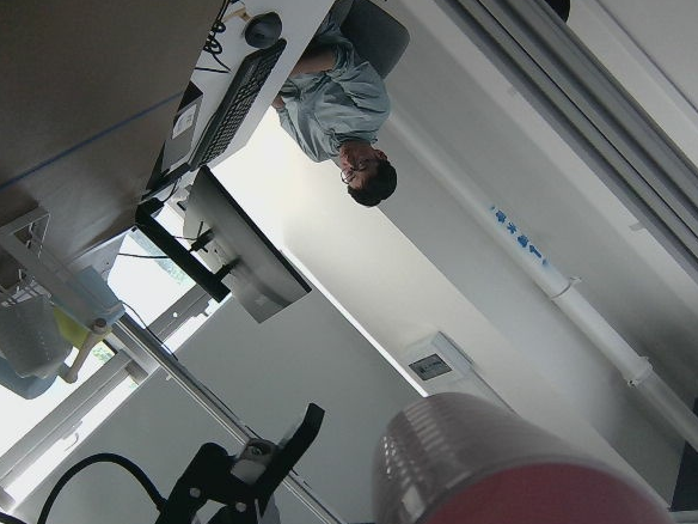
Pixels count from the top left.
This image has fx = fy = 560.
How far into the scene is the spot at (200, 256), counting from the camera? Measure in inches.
About 56.8 in.
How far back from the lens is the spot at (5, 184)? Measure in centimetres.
Approximately 60.2 cm.
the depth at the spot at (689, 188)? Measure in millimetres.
I'd estimate 481 mm.
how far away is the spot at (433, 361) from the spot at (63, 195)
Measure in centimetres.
~225.2 cm
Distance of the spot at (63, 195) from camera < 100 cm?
Yes.
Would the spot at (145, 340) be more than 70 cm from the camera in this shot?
Yes.
